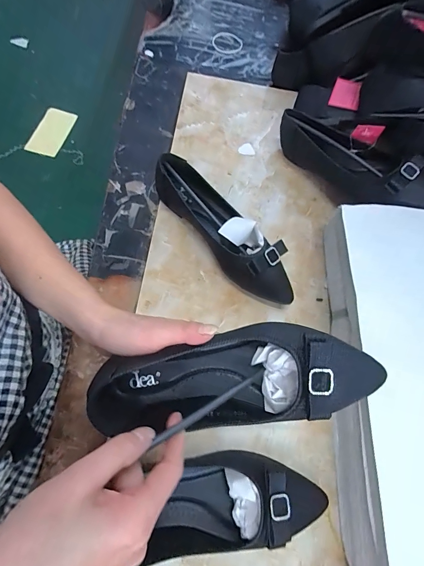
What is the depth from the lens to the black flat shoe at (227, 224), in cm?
43.9
